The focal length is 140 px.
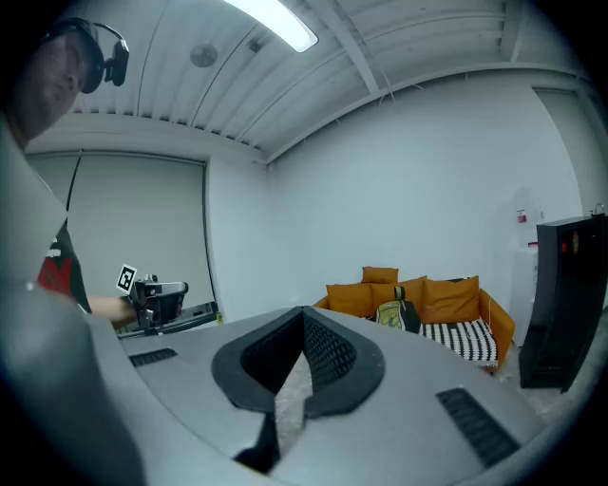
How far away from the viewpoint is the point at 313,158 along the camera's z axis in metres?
1.700

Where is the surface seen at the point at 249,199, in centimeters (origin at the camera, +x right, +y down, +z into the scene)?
(-75.0, -54.2, 181.7)

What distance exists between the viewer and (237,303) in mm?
1523

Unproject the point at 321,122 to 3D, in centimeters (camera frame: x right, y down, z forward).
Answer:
(18.9, -137.0, 139.8)

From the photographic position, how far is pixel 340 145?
4.802 feet

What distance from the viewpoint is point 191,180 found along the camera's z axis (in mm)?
1396

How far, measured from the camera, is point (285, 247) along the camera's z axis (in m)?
2.090

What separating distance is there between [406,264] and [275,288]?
166.8cm

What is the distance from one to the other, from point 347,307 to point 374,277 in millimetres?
406

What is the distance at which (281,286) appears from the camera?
2.083m

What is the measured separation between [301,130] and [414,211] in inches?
62.32

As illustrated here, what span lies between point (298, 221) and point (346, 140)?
115.3cm

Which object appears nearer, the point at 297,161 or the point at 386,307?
the point at 386,307

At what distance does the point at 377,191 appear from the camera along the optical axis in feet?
4.247

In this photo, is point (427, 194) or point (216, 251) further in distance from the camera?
point (216, 251)

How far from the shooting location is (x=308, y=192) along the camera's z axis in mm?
1785

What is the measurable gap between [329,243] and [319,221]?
289mm

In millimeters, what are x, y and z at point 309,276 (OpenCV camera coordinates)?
(52, 486, 1869)

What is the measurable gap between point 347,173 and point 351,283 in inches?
48.16

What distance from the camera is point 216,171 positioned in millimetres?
1464

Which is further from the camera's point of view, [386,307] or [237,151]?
[237,151]
